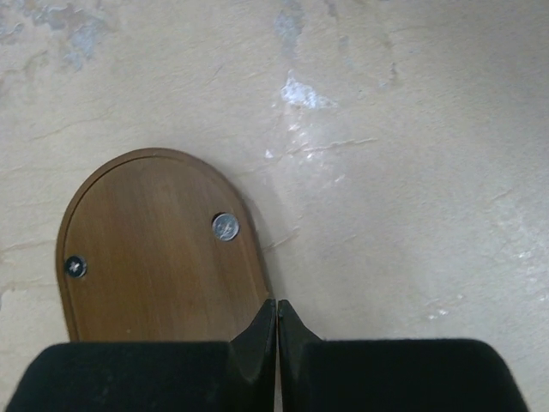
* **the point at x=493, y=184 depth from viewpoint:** 16.6 centimeters
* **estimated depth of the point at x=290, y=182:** 18.7 centimeters
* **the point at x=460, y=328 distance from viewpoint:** 16.5 centimeters
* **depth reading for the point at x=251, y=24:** 19.8 centimeters
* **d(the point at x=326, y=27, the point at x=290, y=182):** 8.1 centimeters
